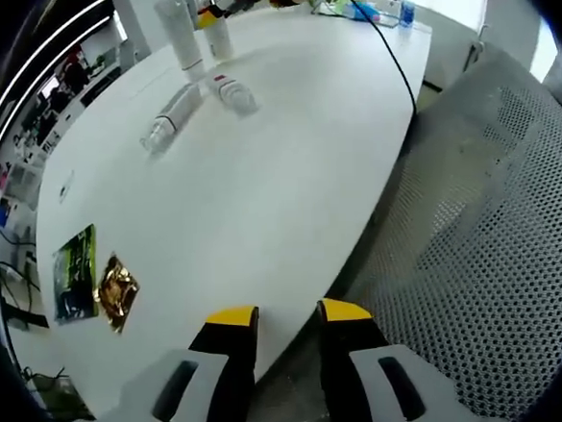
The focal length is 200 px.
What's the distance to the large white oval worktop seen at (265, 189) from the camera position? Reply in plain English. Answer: That's 6.8 inches.
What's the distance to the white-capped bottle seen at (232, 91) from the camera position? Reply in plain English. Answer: That's 8.4 inches.
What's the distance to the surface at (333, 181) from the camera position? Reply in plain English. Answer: That's 6.6 inches.
